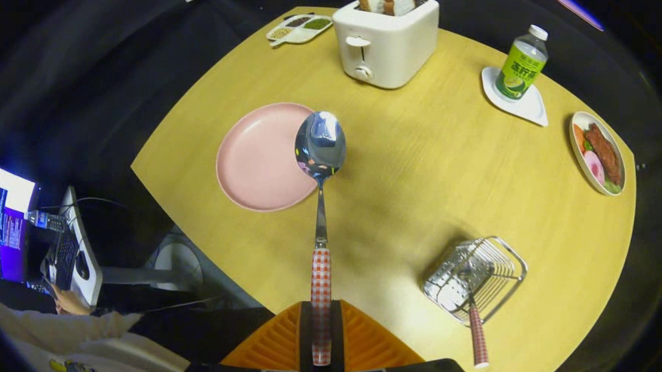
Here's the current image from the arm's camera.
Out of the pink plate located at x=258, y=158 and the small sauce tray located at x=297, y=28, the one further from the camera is the small sauce tray.
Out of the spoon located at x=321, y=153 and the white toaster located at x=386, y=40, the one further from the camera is the white toaster.
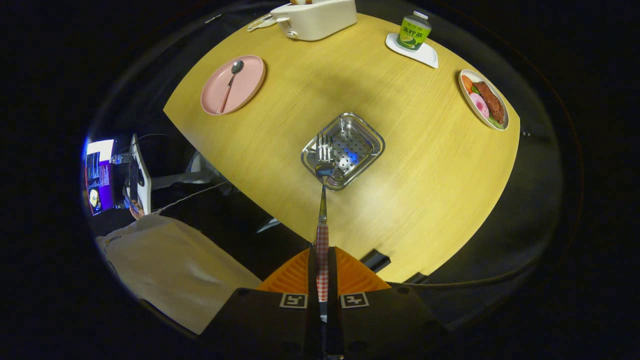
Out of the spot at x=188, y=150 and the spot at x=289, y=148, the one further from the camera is the spot at x=188, y=150.
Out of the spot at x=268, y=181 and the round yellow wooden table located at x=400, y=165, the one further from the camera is the spot at x=268, y=181.
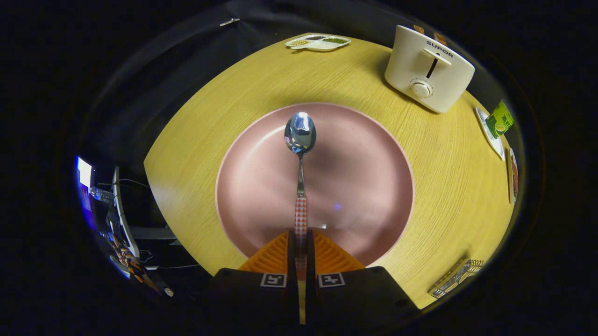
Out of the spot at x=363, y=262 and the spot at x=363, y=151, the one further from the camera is the spot at x=363, y=151.
